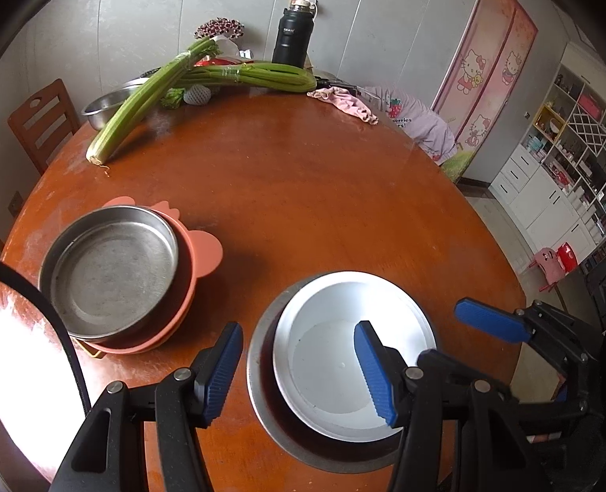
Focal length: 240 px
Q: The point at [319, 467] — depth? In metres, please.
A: approx. 0.094 metres
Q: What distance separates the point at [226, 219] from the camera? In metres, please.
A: approx. 0.253 metres
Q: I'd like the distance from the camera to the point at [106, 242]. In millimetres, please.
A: approx. 179 millimetres
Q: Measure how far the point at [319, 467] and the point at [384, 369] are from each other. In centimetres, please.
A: approx. 8.3 centimetres
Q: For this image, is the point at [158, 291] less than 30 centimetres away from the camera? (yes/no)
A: yes
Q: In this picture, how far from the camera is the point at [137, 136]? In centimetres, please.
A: approx. 33.9 centimetres
